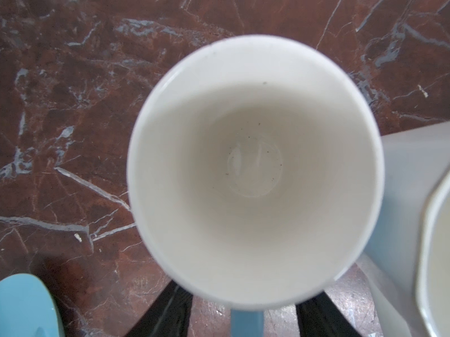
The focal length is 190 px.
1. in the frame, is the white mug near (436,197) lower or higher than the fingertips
Higher
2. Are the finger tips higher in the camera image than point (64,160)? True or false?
False
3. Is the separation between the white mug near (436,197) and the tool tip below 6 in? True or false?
True
